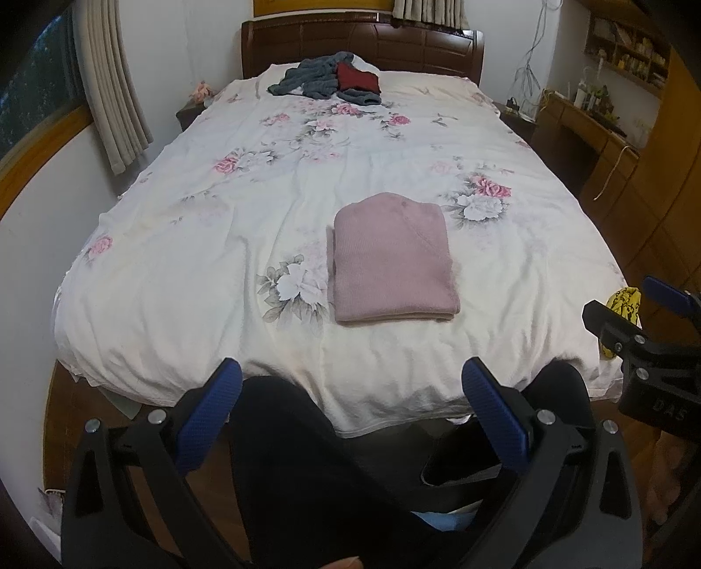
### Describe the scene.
A neatly folded pink garment lies on a bed with a white floral cover, and crumpled grey and dark red clothes sit near the dark wooden headboard. There is a curtained window on the left and wooden furniture with cluttered shelves on the right. Black gripper jaws with blue pads and a person's dark-clothed legs are in the foreground.

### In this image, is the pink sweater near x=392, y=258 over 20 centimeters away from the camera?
yes

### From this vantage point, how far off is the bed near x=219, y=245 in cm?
roughly 52.5 centimeters

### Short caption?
Folded pink garment on a floral bed

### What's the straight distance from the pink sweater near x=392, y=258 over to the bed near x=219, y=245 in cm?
roughly 36.2 centimeters

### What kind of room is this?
A bedroom

